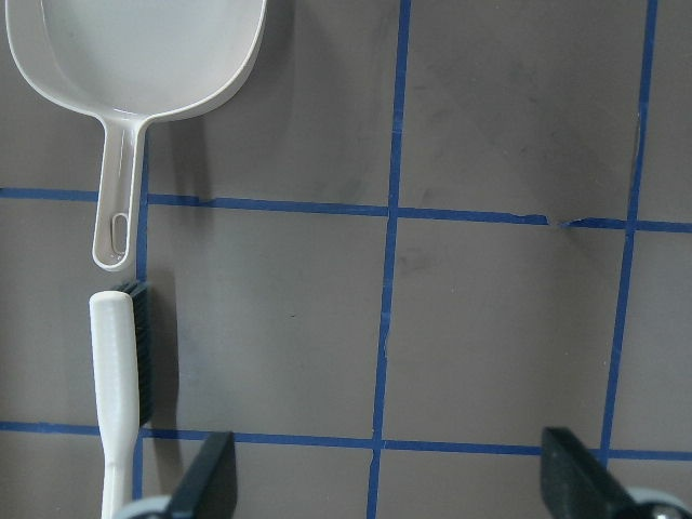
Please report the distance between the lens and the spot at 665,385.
I'd say 51.2 cm.
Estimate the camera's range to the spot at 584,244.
It's 49.7 cm away.
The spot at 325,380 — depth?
50.8 cm or so.
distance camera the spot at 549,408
The spot at 549,408 sits about 51.3 cm away.
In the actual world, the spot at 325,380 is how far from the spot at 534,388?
Looks like 21.3 cm.
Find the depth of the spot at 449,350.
Depth: 50.6 cm.
